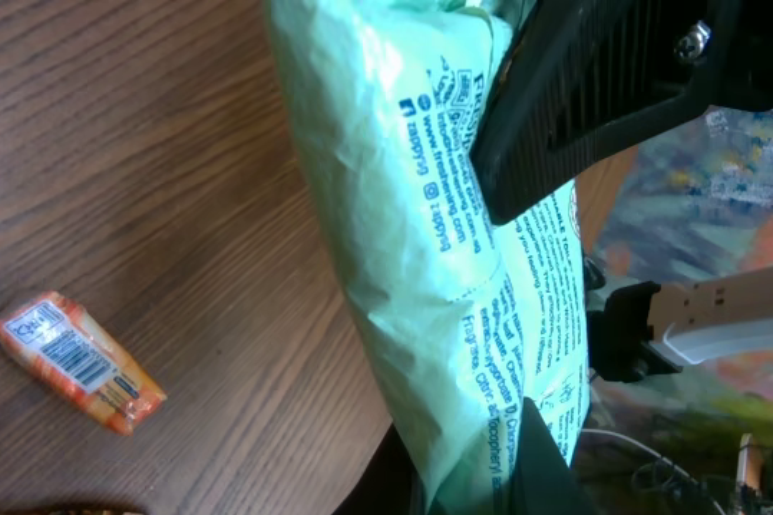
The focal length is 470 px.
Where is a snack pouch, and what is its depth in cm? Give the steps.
Position in the image: (50, 336)
Endpoints: (21, 306), (138, 422)
Span in pixels = √((138 - 21)² + (422 - 306)²) = 165 px
Actual span ≈ 7.1 cm
Depth = focal length · actual span / span in pixels = 470 · 7.1 / 165 = 20.2 cm
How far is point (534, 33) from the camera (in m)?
0.07
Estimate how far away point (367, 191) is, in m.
0.06
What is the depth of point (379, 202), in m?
0.06
